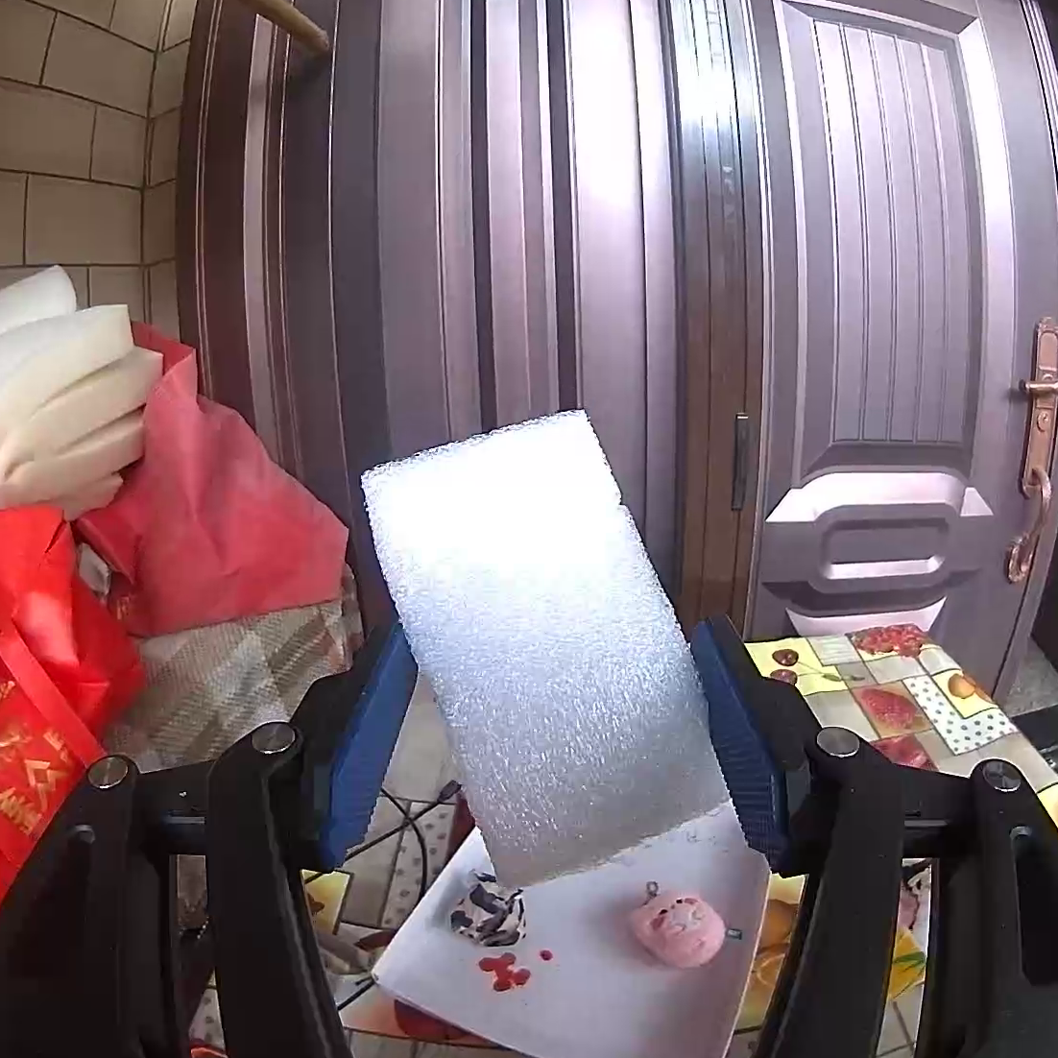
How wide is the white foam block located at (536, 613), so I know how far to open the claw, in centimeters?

4.7

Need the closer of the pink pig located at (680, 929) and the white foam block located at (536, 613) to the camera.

white foam block

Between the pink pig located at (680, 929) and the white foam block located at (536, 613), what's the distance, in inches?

15.8

